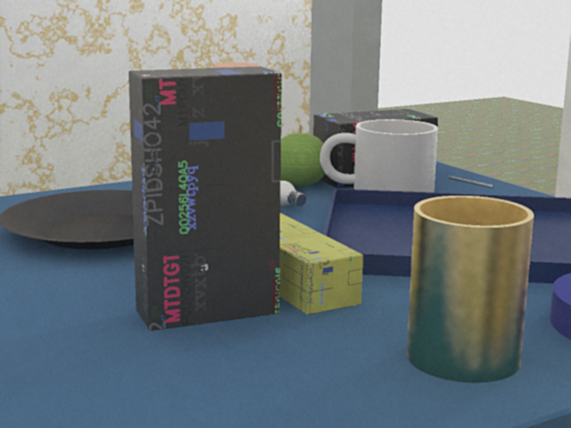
the plate at column 75, row 218/the spot at column 74, row 68 closer to camera ... plate at column 75, row 218
depth diff the mug at column 388, row 156 - the spot at column 387, row 335 (cm) ... 30.6
Distance (the spot at column 346, row 123, the mug at column 388, row 156) (cm) ... 8.7
closer to viewer the spot at column 185, row 58 vs the bulb at column 291, row 195 ... bulb at column 291, row 195
nearest to cam (the spot at column 400, row 319|the spot at column 346, row 123) ... spot at column 400, row 319
measured distance the plate at column 75, row 218 to the bulb at column 291, row 195 (cm) ... 20.9
distance camera to the spot at column 500, row 275 (cm) ... 55.4
